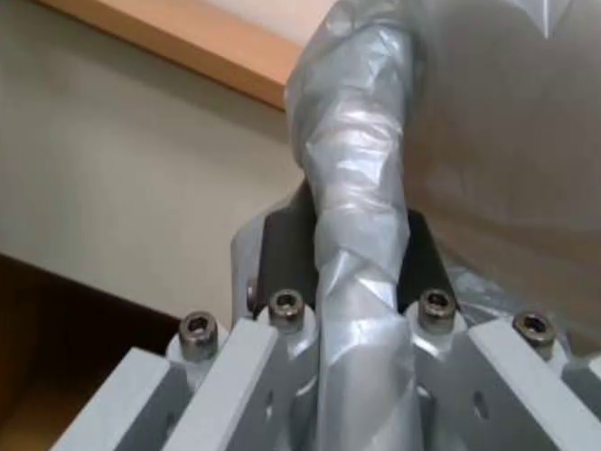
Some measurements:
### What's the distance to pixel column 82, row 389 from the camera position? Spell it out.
fifty-six centimetres

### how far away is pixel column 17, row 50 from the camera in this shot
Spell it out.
twenty-nine centimetres

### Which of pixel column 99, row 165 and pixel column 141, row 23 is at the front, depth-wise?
pixel column 141, row 23

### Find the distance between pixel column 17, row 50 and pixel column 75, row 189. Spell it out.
eight centimetres

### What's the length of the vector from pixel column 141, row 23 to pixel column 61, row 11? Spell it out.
five centimetres

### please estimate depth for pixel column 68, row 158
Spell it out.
thirty-one centimetres

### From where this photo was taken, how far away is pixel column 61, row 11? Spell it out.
twenty-seven centimetres

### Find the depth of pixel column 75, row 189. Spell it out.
thirty-two centimetres

